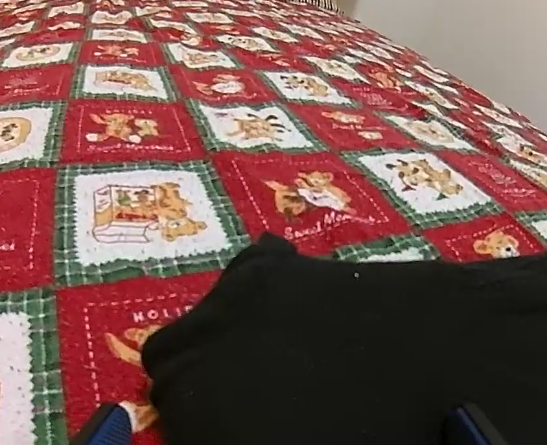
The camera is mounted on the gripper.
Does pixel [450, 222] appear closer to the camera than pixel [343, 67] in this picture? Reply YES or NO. YES
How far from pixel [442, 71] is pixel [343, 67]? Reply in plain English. The straight-line distance between pixel [343, 67] and pixel [442, 71] is 53.0 cm.
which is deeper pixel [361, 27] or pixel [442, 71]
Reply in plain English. In terms of distance to the camera, between pixel [361, 27] and pixel [442, 71] the larger belongs to pixel [361, 27].
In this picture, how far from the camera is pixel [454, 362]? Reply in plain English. Looking through the camera, pixel [454, 362] is about 10.6 cm away.
